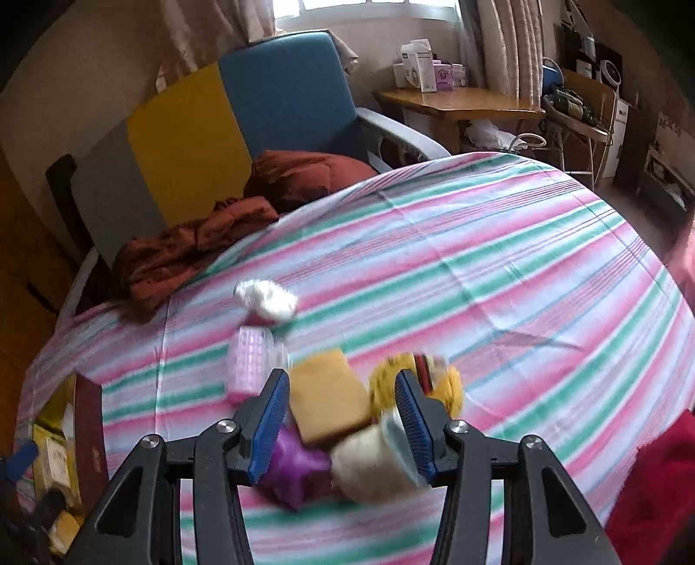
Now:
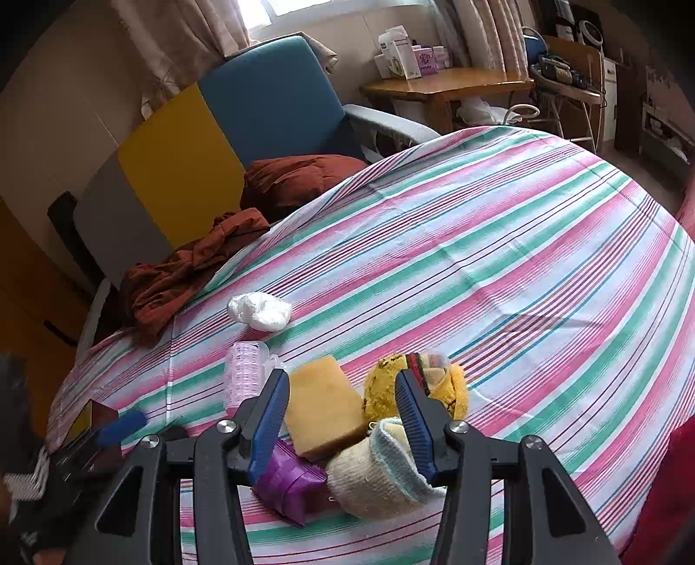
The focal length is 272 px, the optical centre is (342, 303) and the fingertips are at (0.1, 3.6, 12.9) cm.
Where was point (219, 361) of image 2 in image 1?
[219, 344]
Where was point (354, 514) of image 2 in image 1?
[354, 498]
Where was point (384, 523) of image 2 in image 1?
[383, 508]
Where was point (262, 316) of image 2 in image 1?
[269, 305]
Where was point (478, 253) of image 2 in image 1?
[477, 271]
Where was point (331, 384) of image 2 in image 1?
[337, 375]
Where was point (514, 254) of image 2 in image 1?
[508, 277]
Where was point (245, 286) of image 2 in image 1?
[250, 273]
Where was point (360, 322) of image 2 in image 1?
[364, 321]
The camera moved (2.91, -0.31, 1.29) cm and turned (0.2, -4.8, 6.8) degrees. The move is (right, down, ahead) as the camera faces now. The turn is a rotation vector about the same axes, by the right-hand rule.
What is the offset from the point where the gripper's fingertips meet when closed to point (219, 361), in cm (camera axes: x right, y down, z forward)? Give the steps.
In image 1: (219, 344)
Lens distortion: small
Without the rotation = (219, 344) rotated by (-0.2, 4.8, -6.8) degrees = (251, 356)
Parallax in x = 251 - 219 = 32 px
Pixels from centre = 251 - 342 = -91 px
Depth = (focal length × move right - pixels from centre × move ahead) / parallax = (272 × 2.91 - (-91) × 1.29) / 32 = (791.52 - (-117.39)) / 32 = 908.91 / 32 = 28.4 cm
Right of the camera ≈ -14.0 cm
Down from the camera ≈ 6.7 cm
Offset = (right, down, depth) - fingertips = (-14.0, 6.7, 28.4) - (0.1, 3.6, 12.9) = (-14.1, 3.1, 15.5) cm
Between the fingers? no
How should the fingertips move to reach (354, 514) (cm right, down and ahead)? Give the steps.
In image 1: (354, 498)
Lens distortion: too large to triangulate
Depth by eye ≈ 12.7 cm
Right of the camera ≈ 0.8 cm
Down from the camera ≈ 12.7 cm
Offset = (right, down, depth) - fingertips = (0.8, 12.7, 12.7) - (0.1, 3.6, 12.9) = (0.7, 9.1, -0.2) cm
Between the fingers? no
